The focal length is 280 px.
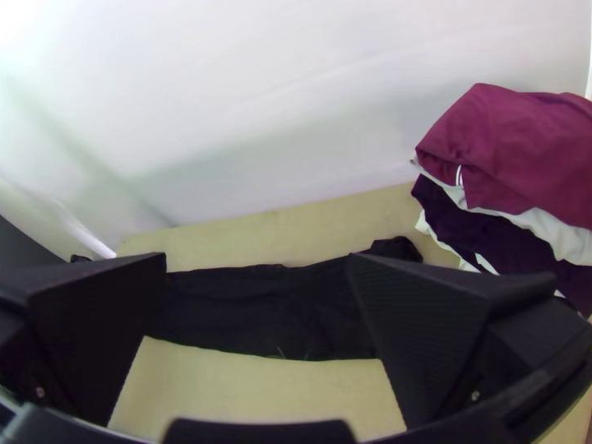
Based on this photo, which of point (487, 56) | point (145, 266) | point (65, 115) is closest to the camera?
point (145, 266)

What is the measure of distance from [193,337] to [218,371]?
93mm

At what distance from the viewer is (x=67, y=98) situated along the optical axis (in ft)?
1.469

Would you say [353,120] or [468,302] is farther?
[353,120]

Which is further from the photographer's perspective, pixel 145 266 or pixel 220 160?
pixel 220 160

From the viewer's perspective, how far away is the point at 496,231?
11.38 inches

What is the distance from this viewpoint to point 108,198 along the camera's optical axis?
782 millimetres

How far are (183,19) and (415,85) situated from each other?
42.5cm

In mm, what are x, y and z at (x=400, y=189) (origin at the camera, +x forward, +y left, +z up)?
(530, -208, 59)

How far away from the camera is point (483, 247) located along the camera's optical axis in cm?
31.9

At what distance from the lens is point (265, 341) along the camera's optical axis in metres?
0.464

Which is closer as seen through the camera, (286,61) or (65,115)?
(286,61)

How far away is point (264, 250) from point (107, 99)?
484 millimetres

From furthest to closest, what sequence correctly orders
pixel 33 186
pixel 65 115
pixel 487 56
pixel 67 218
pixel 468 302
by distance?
pixel 67 218
pixel 33 186
pixel 65 115
pixel 487 56
pixel 468 302

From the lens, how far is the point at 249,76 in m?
0.453

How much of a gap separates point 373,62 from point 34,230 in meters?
1.670

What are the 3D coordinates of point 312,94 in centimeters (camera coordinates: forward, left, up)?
(48.5, -3.4, 23.3)

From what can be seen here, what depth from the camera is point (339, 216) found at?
21.99 inches

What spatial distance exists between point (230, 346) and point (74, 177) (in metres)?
0.711

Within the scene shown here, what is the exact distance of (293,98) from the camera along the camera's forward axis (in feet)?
1.613

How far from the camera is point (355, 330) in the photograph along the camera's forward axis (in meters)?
0.428

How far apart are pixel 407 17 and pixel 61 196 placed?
115.1 cm

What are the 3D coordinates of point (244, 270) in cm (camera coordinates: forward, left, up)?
(57.9, 10.5, -10.2)
